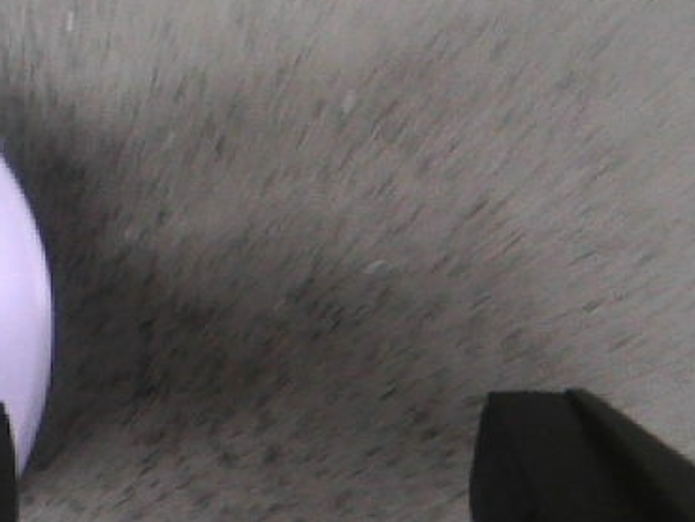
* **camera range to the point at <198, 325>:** 250 millimetres.
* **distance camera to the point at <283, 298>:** 257 millimetres.
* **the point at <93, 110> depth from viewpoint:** 253 millimetres.
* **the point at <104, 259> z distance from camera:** 246 millimetres.
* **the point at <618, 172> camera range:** 289 millimetres.
